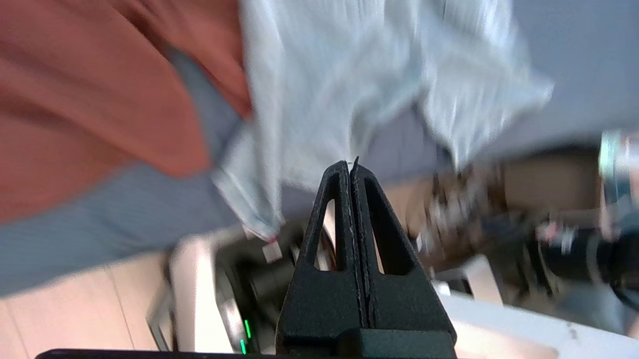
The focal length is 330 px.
[request] Work out how far pixel <154, 171> is from the camera's viewpoint. Use inches. Answer in a sentence.
[reply] The camera is separated from pixel <154, 171> by 13.5 in.
[request] is pixel <477, 313> more distant from the lens than pixel <269, 329>
Write 1 for yes and 0 for no.
[reply] 0
[request] How far away does pixel <597, 105> sit from the point where this was shot in inches? Answer in a sentence.
[reply] Seen from the camera, pixel <597, 105> lies at a depth of 31.6 in.
[request] how far away is pixel <366, 265> from the camera in this shot
Use inches. Answer in a sentence.
[reply] From the viewpoint of this photo, pixel <366, 265> is 3.3 in away.
[request] Please report the distance between the lens and pixel <501, 42>. Use inches. Answer in a sentence.
[reply] The distance between the lens and pixel <501, 42> is 24.3 in.
[request] Find the depth of pixel <140, 192>. Use inches. Answer in a sentence.
[reply] The camera sees pixel <140, 192> at a depth of 13.5 in.
[request] Determine the distance from pixel <597, 105> to pixel <366, 265>. Use inches. Answer in a sentence.
[reply] Measured point to point, pixel <597, 105> and pixel <366, 265> are 39.8 in apart.
